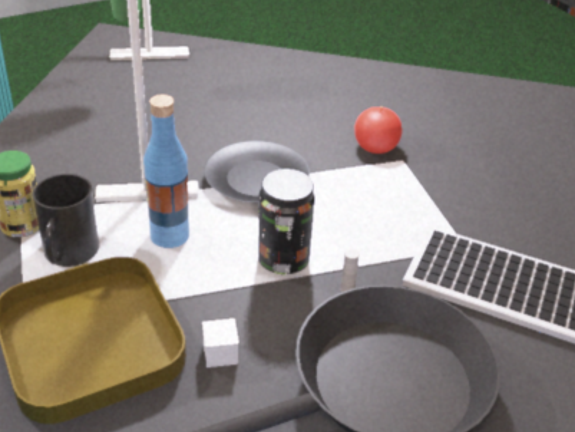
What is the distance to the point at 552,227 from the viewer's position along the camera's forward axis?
3.927 ft

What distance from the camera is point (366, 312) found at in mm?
1015

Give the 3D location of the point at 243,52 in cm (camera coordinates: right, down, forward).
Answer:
(-9.4, -34.7, 160.9)

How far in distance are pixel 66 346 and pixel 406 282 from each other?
0.460 metres

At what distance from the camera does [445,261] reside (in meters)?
1.095

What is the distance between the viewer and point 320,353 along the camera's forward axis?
0.971m

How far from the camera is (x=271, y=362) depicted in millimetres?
963

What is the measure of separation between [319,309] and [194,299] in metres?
0.178

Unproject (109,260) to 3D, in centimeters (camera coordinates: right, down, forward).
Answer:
(-24.4, 6.1, 104.8)

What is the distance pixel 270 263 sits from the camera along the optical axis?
42.07 inches

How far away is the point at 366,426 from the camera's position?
892 millimetres

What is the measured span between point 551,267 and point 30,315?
2.353 feet

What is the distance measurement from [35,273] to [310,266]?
38.7cm

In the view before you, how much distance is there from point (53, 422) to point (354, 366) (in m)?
0.363

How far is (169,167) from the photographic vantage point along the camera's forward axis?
102.7 cm

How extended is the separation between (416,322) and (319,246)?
0.643 feet

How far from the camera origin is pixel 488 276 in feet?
3.544

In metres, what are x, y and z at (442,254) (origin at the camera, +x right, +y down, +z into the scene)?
(0.222, 0.055, 1.106)
